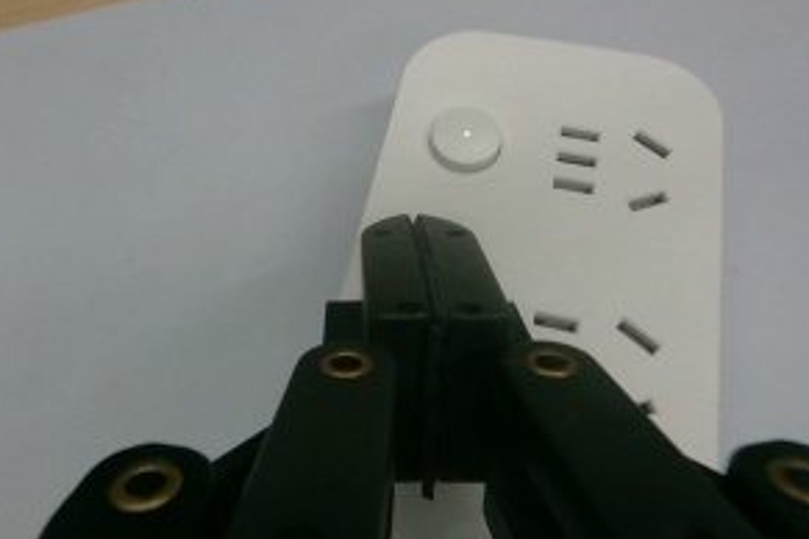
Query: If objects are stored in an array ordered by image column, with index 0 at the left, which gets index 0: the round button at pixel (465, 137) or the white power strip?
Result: the round button
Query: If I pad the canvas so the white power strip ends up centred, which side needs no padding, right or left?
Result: left
